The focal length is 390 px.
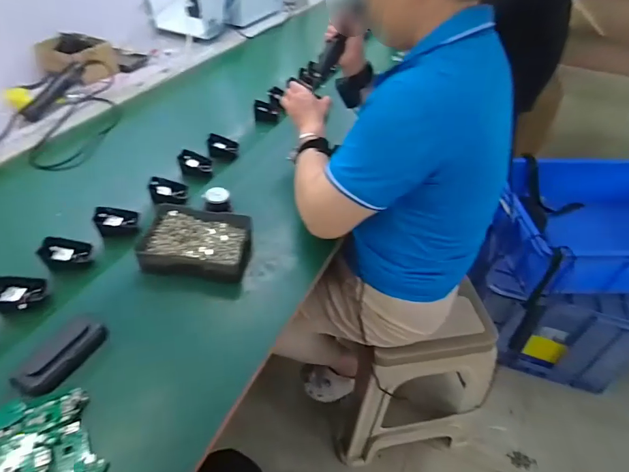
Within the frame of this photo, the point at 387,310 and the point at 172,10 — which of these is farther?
the point at 172,10

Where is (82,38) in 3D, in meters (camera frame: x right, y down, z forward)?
(-0.636, -0.544, 1.120)

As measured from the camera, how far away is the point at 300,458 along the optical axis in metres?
1.106

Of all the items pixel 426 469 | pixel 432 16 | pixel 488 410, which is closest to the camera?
pixel 432 16

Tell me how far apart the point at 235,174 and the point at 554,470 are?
1239 mm

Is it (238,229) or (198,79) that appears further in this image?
(198,79)

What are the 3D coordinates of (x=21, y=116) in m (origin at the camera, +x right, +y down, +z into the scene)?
(-0.675, -0.276, 0.948)

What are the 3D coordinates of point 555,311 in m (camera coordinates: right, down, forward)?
(0.747, 0.233, 1.180)

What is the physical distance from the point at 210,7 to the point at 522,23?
3.620 feet

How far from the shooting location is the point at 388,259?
2.289 feet

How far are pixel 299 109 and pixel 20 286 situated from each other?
53.7cm

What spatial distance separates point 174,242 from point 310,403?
2.352 feet

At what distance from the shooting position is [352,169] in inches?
23.53

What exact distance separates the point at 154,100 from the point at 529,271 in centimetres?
113.7

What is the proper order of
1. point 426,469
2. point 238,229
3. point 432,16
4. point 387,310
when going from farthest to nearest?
point 426,469, point 387,310, point 238,229, point 432,16

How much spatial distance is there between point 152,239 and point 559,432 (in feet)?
4.159

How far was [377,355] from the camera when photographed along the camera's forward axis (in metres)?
0.839

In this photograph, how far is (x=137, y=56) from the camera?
3.952ft

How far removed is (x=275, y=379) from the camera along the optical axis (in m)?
1.165

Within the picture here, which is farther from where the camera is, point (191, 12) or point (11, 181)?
point (191, 12)

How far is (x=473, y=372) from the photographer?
97.7 centimetres

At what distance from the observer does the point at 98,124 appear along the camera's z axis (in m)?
0.946

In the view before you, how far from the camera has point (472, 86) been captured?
21.60 inches
